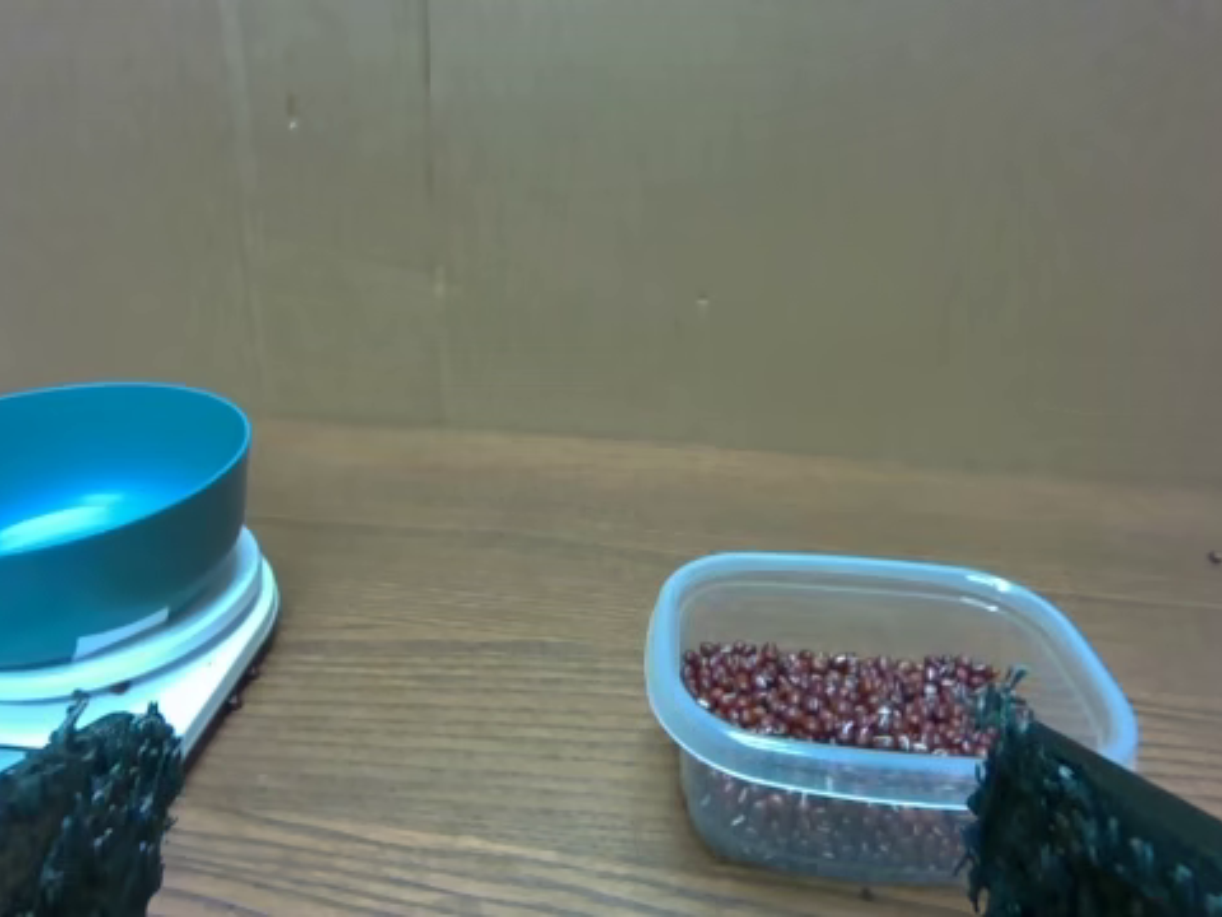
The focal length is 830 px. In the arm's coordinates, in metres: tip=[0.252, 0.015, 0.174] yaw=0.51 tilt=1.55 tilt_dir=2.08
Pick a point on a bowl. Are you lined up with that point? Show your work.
Bowl: pixel (21, 513)
Spot straight below the gripper: below the picture
Offset right in the picture ≈ -0.272 m
Offset up in the picture ≈ 0.278 m
Picture right, in the arm's axes = (cos(yaw), sin(yaw)) = (cos(0.51), sin(0.51)) = (0.873, 0.488)
Picture up, in the arm's axes = (-sin(yaw), cos(yaw)) = (-0.488, 0.873)
Move = offset right · picture right + offset up · picture up = -0.272 · (0.873, 0.488) + 0.278 · (-0.488, 0.873) = (-0.373, 0.110) m
New position = tip + move = (0.252, 0.015) + (-0.373, 0.110) = (-0.121, 0.125) m
Length of the move = √((-0.373)² + 0.110²) = 0.389 m
Lined up (within 0.02 m)? 0.389 ≥ 0.02, so no
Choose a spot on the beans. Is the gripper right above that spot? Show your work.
Beans: pixel (836, 689)
Spot straight below the gripper: below the picture
Offset right in the picture ≈ 0.101 m
Offset up in the picture ≈ 0.177 m
Picture right, in the arm's axes = (cos(yaw), sin(yaw)) = (cos(0.51), sin(0.51)) = (0.873, 0.488)
Picture up, in the arm's axes = (-sin(yaw), cos(yaw)) = (-0.488, 0.873)
Move = offset right · picture right + offset up · picture up = 0.101 · (0.873, 0.488) + 0.177 · (-0.488, 0.873) = (0.002, 0.204) m
New position = tip + move = (0.252, 0.015) + (0.002, 0.204) = (0.254, 0.219) m
Length of the move = √(0.002² + 0.204²) = 0.204 m
Lined up (within 0.02 m)? 0.204 ≥ 0.02, so no
